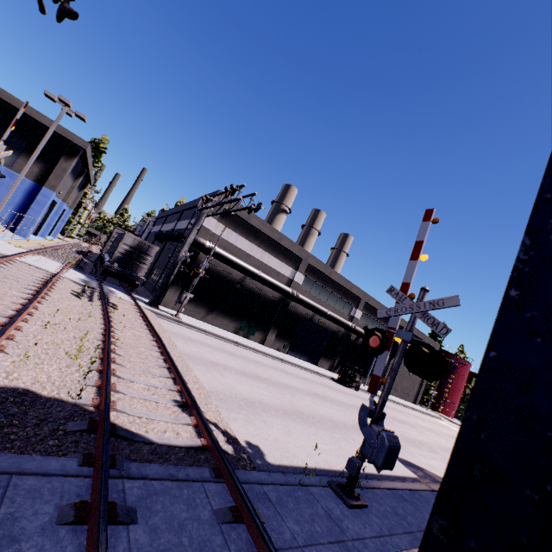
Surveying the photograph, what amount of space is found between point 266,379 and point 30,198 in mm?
27852

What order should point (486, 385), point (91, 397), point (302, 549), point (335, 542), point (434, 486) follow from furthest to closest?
point (434, 486) → point (91, 397) → point (335, 542) → point (302, 549) → point (486, 385)

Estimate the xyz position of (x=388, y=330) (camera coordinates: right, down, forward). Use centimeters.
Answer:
(287, 140, 703)

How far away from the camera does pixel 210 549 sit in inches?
134

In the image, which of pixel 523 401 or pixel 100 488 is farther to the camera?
pixel 100 488

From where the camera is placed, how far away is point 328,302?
32.8 metres

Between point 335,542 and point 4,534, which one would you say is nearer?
point 4,534

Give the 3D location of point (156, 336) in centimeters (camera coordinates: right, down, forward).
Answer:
(-536, 273, 1238)

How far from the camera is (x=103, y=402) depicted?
5.35 meters

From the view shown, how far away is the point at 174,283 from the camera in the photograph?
74.5 feet

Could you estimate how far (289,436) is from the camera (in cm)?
877

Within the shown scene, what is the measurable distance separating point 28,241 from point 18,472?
1155 inches

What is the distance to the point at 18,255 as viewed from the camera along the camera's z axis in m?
15.4

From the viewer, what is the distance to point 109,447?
173 inches

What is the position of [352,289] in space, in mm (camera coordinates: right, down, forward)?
(9438, 1653, 34125)

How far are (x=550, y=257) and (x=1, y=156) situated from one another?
69.3 feet

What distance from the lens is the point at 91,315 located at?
11.5 m

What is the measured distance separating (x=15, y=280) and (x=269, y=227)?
1922 centimetres

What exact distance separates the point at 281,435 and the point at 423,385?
1840 inches

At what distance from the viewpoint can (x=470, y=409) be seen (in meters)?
0.64

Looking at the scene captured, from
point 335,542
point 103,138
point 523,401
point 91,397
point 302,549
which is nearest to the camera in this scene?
point 523,401

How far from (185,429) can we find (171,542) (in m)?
2.81

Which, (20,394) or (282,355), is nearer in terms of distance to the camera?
(20,394)
